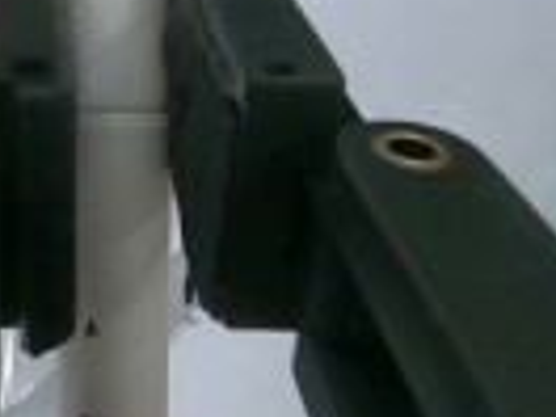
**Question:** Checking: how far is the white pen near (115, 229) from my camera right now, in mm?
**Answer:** It's about 111 mm away.

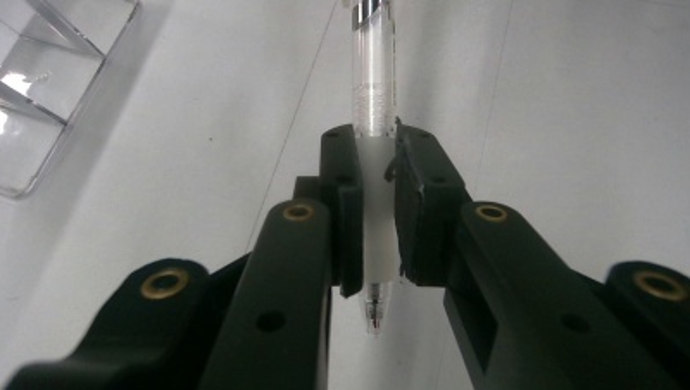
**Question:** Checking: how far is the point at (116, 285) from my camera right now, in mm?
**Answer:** It's about 169 mm away.

